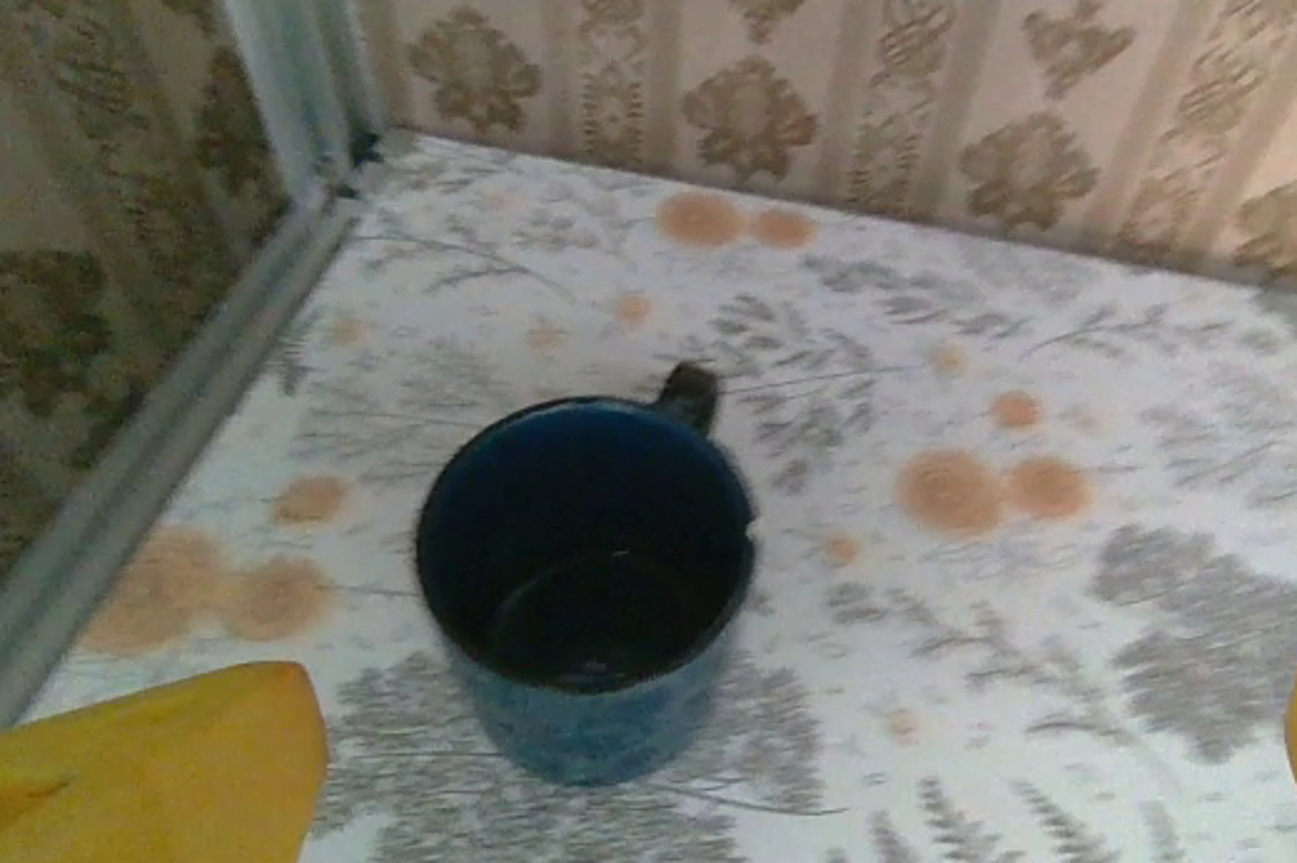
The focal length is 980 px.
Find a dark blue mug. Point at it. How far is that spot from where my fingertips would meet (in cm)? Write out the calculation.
Where the fingertips would meet: at (802, 701), depth: about 9.4 cm
Dark blue mug: at (584, 582), depth: about 32.9 cm
Forward = object depth - fingertip depth = 32.9 - 9.4 = 23.5 cm
Right of the fingertips: about -6.9 cm
Down from the fingertips: about 4.6 cm
Straight-line distance = sqrt(forward^2 + right^2 + down^2) = sqrt(23.5^2 + (-6.9)^2 + 4.6^2) = 24.9 cm
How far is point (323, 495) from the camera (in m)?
0.35
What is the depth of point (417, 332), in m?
0.41
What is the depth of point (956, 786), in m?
0.31
